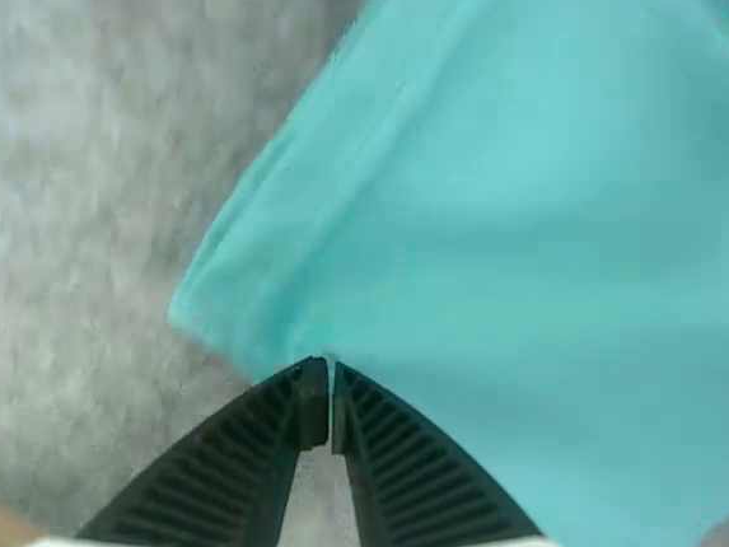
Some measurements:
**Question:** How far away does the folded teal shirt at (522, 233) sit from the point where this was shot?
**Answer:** Roughly 0.146 m from the viewpoint.

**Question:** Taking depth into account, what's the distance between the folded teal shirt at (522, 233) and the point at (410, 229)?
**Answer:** Approximately 0.028 m.

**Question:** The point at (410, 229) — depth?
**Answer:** Depth: 0.145 m.

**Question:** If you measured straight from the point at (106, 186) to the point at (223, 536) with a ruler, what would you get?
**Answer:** Somewhere around 0.100 m.

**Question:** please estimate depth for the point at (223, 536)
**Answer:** 0.081 m.

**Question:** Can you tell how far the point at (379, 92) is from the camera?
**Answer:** I'd estimate 0.141 m.

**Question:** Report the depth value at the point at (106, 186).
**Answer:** About 0.147 m from the camera.

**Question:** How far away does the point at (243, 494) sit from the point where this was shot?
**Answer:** 0.090 m.

